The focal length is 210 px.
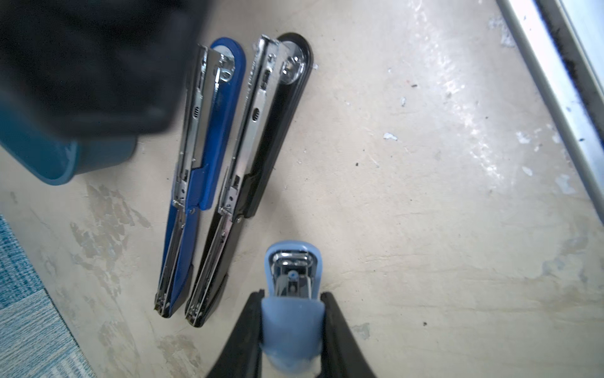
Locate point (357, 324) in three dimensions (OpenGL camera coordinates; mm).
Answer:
(64, -127, -201)

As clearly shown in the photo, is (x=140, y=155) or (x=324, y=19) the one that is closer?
(x=324, y=19)

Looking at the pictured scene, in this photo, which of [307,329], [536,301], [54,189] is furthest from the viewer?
[54,189]

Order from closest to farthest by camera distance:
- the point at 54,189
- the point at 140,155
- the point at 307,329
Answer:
the point at 307,329
the point at 140,155
the point at 54,189

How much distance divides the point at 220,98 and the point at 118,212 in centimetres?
22.1

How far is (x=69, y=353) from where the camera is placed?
414 millimetres

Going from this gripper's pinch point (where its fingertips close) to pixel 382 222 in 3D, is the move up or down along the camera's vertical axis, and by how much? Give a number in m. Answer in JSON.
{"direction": "up", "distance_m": 0.020}

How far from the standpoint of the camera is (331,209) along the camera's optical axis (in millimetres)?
186

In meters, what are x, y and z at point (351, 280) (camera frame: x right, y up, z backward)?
(0.056, -0.084, -0.193)

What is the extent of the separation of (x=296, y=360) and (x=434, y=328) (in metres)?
0.177

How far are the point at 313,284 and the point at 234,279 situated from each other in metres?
0.169

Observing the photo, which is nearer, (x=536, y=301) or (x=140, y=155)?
(x=536, y=301)

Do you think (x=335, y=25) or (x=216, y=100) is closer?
(x=335, y=25)

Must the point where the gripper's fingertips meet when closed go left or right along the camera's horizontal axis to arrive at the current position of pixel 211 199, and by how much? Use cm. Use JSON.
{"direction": "left", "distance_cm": 8.1}

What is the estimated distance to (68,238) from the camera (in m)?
0.337

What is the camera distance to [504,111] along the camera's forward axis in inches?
5.35

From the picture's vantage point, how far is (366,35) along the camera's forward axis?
0.152 m

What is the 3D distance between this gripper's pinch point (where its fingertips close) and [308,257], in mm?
21

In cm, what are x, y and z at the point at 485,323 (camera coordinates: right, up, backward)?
(15.2, -10.2, -16.4)

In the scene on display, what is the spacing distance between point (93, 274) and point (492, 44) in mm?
526

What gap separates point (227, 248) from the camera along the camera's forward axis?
0.208 metres

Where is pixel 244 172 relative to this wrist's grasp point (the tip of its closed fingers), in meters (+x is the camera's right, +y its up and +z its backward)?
(-0.037, 0.058, -0.081)

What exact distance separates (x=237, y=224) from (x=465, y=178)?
0.186 meters

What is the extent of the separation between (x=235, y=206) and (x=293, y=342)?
131 millimetres

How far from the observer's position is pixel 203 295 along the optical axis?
22.0cm

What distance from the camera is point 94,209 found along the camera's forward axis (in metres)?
0.297

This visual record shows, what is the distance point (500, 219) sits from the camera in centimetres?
14.8
